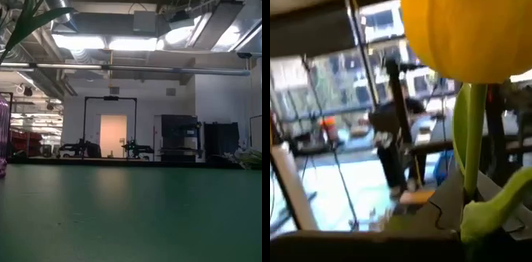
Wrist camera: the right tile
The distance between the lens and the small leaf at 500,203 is 0.07 m.
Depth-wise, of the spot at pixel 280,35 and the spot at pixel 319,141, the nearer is the spot at pixel 319,141.
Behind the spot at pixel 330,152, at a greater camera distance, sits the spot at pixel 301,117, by 1.40 m.
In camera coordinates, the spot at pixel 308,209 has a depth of 2.34 m.
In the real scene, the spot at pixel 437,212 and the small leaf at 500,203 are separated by 0.02 m, point to point.
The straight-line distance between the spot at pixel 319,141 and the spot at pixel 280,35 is 1.96 m.
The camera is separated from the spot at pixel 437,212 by 0.06 m.
